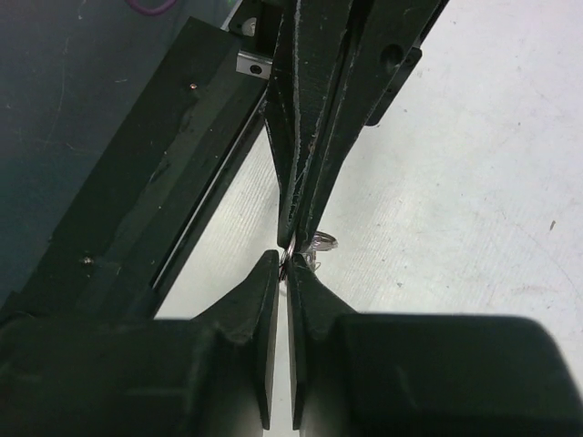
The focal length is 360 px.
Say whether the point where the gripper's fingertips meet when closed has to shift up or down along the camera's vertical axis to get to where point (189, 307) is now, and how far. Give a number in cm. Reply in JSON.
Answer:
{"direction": "down", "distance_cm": 8.1}

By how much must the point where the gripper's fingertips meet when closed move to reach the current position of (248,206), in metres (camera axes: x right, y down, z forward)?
(-0.045, -0.032, 0.268)

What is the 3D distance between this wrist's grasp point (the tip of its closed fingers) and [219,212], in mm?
279

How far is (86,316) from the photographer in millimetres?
398

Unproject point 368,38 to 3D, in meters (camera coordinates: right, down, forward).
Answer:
(0.027, -0.061, 0.122)

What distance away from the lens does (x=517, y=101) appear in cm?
42.8

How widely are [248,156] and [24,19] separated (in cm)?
36.6

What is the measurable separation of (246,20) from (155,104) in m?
0.158

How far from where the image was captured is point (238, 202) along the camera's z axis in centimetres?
41.8

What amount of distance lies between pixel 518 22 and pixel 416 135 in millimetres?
205

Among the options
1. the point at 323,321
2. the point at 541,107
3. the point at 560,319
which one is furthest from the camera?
the point at 541,107

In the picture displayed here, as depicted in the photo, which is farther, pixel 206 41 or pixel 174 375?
pixel 206 41

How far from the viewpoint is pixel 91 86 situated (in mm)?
454

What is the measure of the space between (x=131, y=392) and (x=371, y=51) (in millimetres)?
126

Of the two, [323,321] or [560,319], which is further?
[560,319]

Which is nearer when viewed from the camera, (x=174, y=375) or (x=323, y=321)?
(x=174, y=375)

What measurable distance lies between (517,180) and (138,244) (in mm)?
443

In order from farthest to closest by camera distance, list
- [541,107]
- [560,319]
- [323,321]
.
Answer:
[541,107] > [560,319] > [323,321]

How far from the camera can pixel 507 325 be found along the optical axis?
34 mm

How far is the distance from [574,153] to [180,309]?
486 millimetres

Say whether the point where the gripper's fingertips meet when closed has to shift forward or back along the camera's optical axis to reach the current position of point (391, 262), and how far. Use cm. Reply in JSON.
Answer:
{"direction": "forward", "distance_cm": 24.8}

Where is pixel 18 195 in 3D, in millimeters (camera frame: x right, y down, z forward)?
(-328, -27, 430)

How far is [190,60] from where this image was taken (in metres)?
0.452

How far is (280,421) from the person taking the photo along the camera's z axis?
0.370 m

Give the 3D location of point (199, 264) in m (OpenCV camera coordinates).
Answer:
(-0.102, 0.053, 0.406)

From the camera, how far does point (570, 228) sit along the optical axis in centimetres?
39.6

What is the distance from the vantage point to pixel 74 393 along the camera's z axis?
29 mm
